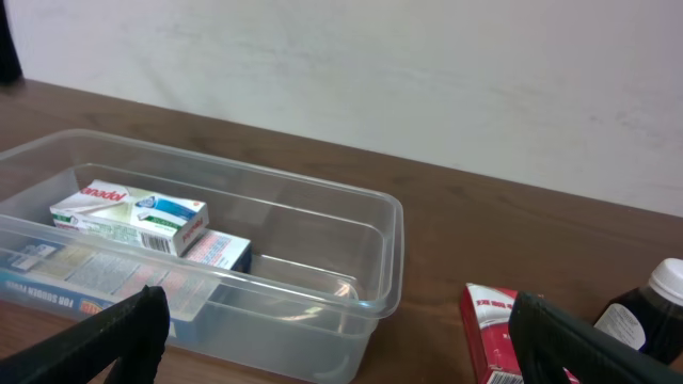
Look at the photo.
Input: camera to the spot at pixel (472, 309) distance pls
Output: approx. 30.4 cm
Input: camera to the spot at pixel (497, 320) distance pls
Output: approx. 28.6 cm
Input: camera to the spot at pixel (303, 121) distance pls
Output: approx. 60.9 cm
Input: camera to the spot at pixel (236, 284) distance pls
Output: approx. 20.4 cm
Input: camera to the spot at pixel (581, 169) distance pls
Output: approx. 56.0 cm
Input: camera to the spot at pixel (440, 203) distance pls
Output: approx. 49.9 cm
